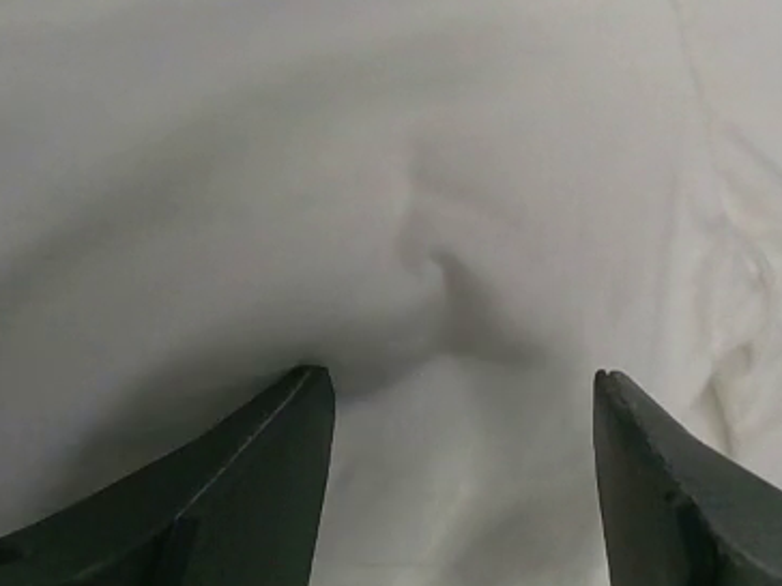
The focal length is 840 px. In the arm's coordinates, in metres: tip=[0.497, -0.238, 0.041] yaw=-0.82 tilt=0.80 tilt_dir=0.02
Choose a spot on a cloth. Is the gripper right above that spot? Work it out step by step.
Cloth: at (241, 50)
Going straight down, the gripper lands at: (408, 349)
Gap right in the picture ≈ -0.029 m
Gap up in the picture ≈ 0.057 m
Picture right, in the arm's axes = (cos(yaw), sin(yaw)) = (cos(-0.82), sin(-0.82)) = (0.682, -0.731)
Picture up, in the arm's axes = (-sin(yaw), cos(yaw)) = (0.731, 0.682)
Move = gap right · picture right + gap up · picture up = -0.029 · (0.682, -0.731) + 0.057 · (0.731, 0.682) = (0.022, 0.060) m
Target = tip + move = (0.497, -0.238) + (0.022, 0.060) = (0.519, -0.178) m
Distance to move = √(0.022² + 0.060²) = 0.064 m
Lined up (within 0.02 m)? 0.064 ≥ 0.02, so no
